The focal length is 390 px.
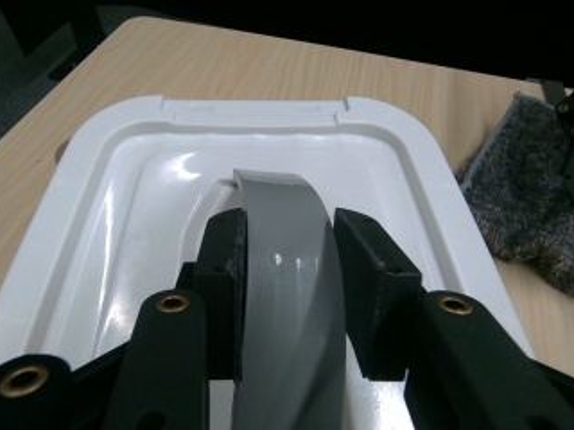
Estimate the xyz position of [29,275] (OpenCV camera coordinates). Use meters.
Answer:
(-0.079, 0.018, 0.113)

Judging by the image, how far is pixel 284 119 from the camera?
184mm

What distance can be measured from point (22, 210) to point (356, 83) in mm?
349

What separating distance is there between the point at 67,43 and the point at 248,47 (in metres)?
1.60

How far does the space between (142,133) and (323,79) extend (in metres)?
0.30

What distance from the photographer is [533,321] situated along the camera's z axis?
0.914ft

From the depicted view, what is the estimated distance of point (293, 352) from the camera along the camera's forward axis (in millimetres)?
75

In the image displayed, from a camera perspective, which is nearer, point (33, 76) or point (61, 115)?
point (61, 115)

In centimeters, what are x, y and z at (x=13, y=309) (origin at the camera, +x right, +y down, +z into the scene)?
(-7.6, 2.6, 10.2)

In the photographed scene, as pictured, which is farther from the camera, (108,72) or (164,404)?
(108,72)

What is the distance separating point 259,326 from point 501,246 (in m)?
0.27

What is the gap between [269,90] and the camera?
41.5cm

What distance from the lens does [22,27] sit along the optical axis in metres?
1.21

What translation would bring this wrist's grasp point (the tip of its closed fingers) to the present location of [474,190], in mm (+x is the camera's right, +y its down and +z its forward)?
(141, -26, 193)

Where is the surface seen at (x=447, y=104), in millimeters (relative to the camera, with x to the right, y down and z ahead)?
(166, -115, 419)

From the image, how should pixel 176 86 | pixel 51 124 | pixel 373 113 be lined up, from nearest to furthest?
pixel 373 113 → pixel 51 124 → pixel 176 86

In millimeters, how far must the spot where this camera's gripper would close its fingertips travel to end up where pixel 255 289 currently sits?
37

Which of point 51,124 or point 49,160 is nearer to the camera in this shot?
point 49,160

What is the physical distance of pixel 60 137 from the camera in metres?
0.36

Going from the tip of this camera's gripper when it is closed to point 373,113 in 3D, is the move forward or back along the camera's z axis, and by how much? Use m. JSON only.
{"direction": "forward", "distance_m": 0.075}

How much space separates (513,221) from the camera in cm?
30.0

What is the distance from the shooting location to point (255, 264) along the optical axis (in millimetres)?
81

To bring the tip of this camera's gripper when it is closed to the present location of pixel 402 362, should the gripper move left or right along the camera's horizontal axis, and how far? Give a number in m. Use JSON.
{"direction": "right", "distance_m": 0.022}

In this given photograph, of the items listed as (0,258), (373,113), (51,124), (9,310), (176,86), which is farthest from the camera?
(176,86)

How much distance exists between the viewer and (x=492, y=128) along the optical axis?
0.40m

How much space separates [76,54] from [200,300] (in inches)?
74.63

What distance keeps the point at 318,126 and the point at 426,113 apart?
0.871 ft
